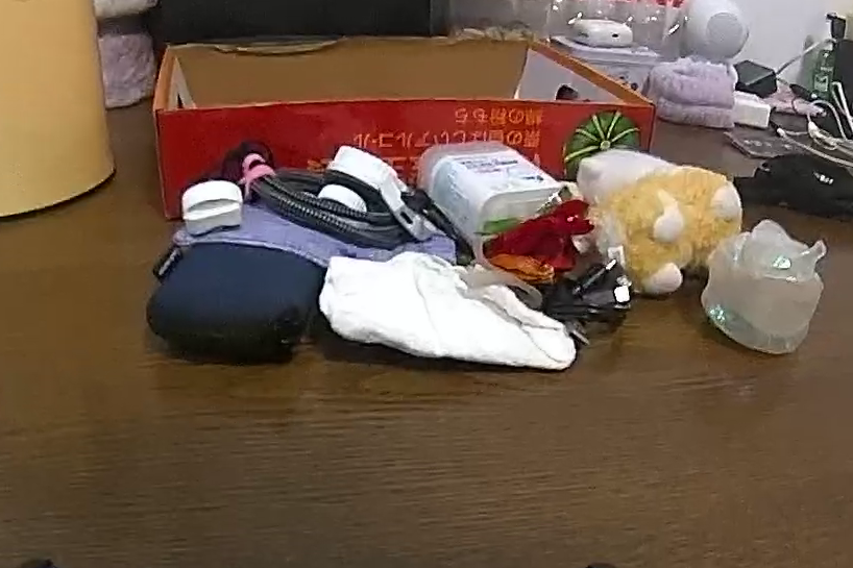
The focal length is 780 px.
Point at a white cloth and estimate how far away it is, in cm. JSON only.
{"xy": [415, 303], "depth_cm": 33.8}
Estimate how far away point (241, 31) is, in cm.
67.2
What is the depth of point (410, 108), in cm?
44.0
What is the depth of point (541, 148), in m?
0.468
